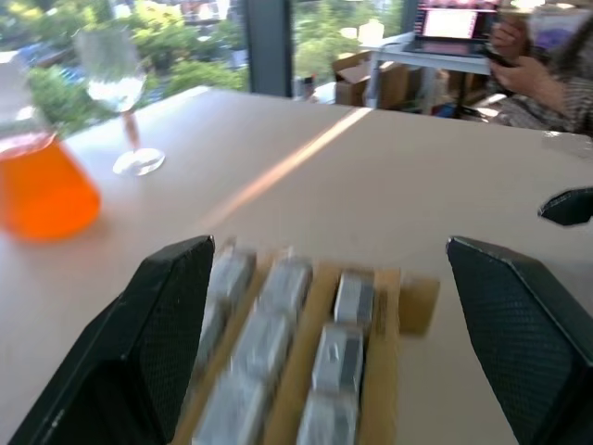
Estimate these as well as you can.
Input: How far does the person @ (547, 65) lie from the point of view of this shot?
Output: The person @ (547, 65) appears at a camera distance of 95.1 cm.
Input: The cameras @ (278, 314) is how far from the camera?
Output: From the viewpoint of this photo, the cameras @ (278, 314) is 22.0 cm away.
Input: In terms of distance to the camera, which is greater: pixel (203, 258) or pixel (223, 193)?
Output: Measured from the camera, the farther of pixel (203, 258) and pixel (223, 193) is pixel (223, 193).
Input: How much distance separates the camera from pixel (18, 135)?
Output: Seen from the camera, pixel (18, 135) lies at a depth of 31.0 cm.
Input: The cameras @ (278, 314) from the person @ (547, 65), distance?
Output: Going straight from the cameras @ (278, 314) to the person @ (547, 65) covers 109.8 cm.
